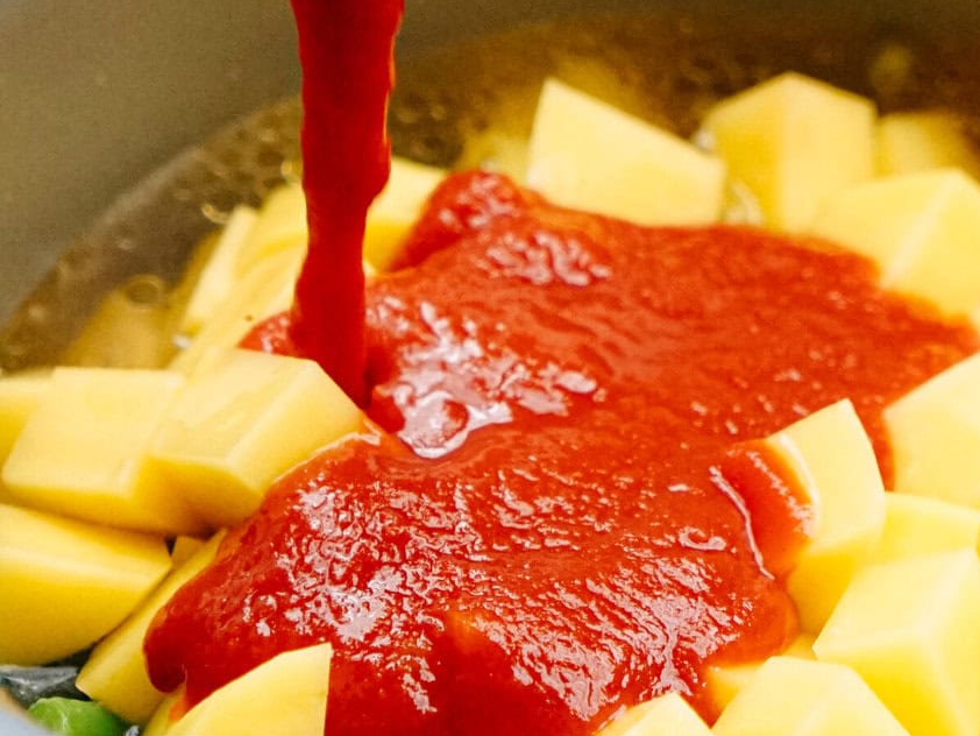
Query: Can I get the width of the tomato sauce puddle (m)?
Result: From the image, the width of the tomato sauce puddle is estimated at 0.093 metres.
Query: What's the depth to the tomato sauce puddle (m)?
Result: The tomato sauce puddle appears at a camera distance of 0.364 metres.
